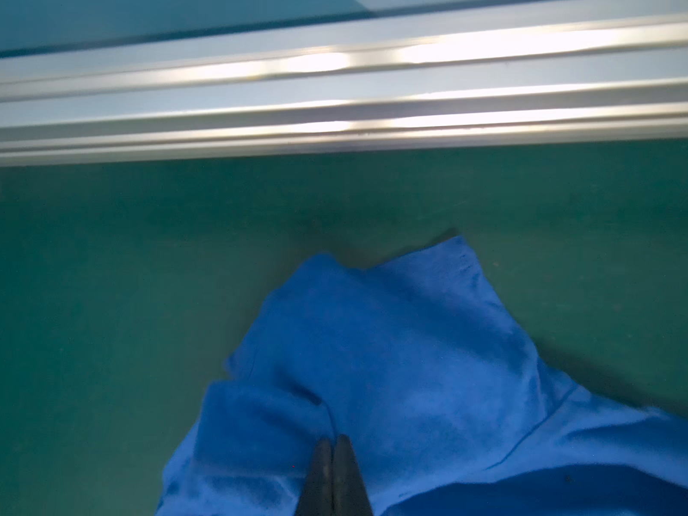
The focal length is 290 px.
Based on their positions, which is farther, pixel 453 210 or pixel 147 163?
pixel 147 163

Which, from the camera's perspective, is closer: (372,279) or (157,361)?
(372,279)

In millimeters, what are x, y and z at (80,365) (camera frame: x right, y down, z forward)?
(-188, 71, 197)

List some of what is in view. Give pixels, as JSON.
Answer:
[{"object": "aluminium rail", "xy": [325, 133]}]

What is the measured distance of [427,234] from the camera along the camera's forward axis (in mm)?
185

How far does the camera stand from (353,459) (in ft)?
0.257

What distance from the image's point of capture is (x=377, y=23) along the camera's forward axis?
0.445 ft

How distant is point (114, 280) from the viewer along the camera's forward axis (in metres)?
0.203

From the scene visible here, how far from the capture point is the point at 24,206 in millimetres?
221

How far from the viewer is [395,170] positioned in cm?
19.3

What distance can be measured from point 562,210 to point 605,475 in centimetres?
13.0

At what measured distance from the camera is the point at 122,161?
0.215 m

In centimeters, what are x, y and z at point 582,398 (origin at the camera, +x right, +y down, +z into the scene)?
(11.8, 6.5, 14.6)

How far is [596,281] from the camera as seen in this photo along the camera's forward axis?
0.171 meters

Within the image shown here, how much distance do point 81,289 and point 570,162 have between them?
0.341 m

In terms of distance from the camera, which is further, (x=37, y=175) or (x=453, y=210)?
(x=37, y=175)

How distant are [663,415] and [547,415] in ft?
0.217

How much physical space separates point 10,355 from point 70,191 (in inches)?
4.80
